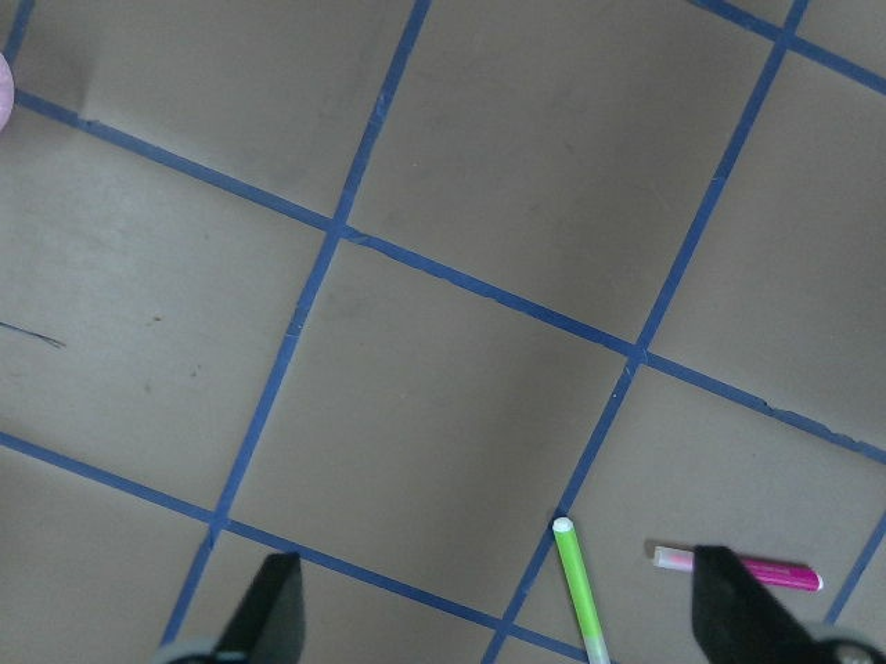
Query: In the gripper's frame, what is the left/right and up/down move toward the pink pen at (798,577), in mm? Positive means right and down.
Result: [261, 170]
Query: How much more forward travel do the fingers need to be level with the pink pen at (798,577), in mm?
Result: 324
